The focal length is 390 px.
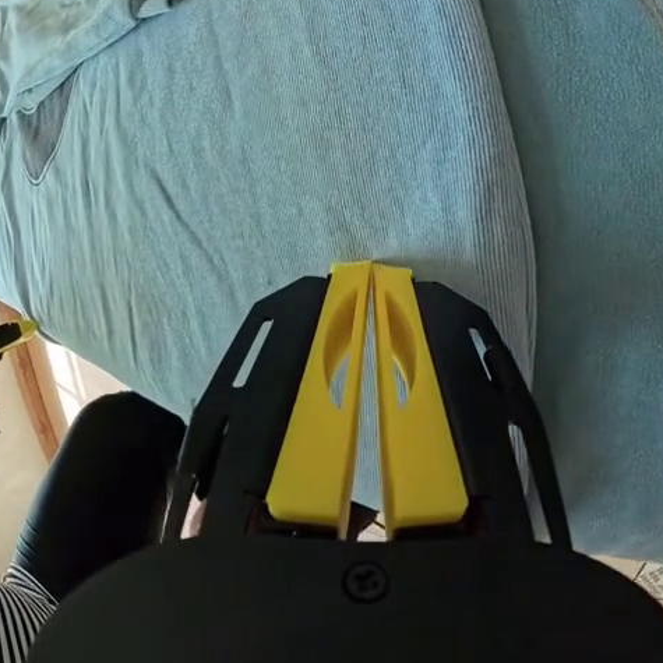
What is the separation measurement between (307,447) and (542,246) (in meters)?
0.082

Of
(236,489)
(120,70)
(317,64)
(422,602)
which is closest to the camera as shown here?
(422,602)

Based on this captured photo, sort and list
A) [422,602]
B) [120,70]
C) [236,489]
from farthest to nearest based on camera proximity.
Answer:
[120,70], [236,489], [422,602]

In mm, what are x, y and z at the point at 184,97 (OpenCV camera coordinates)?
(-73, -109, 158)

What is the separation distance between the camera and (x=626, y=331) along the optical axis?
3.55 inches

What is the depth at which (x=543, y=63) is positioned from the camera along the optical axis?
0.078 meters

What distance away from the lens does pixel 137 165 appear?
0.632 ft

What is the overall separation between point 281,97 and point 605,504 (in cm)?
19.1

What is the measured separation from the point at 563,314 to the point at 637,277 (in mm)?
24

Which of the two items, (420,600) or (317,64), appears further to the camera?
(317,64)

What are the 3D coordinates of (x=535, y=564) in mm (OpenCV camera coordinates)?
(29, 36, 48)

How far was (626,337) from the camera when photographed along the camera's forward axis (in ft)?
0.297

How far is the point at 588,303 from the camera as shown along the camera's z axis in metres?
0.094

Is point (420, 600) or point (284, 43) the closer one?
point (420, 600)

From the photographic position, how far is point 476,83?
0.294 ft

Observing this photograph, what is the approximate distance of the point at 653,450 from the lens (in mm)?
94

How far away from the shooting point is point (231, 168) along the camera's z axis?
0.502ft

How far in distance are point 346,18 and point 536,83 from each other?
0.069 m

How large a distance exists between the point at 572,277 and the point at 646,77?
0.059m

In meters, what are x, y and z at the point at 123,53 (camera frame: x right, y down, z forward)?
(-0.131, -0.161, 0.179)

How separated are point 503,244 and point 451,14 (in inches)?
2.80

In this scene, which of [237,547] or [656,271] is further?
[656,271]

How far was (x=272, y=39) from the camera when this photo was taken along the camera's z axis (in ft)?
0.405
